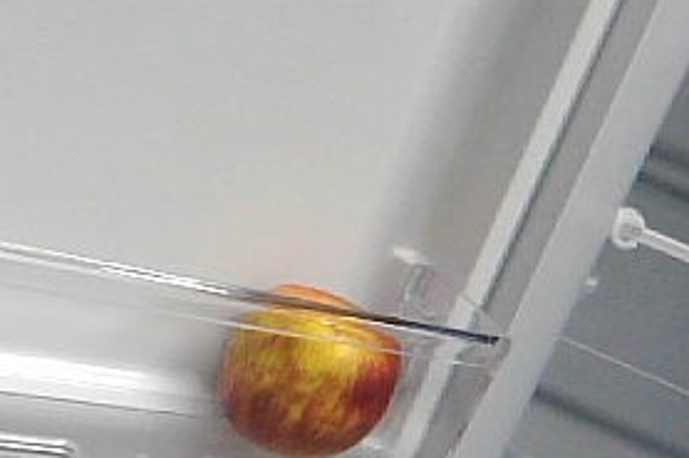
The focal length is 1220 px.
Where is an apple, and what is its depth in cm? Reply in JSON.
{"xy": [308, 375], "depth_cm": 49.1}
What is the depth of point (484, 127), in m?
0.562
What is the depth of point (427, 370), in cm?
51.6
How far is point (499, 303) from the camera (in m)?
0.591
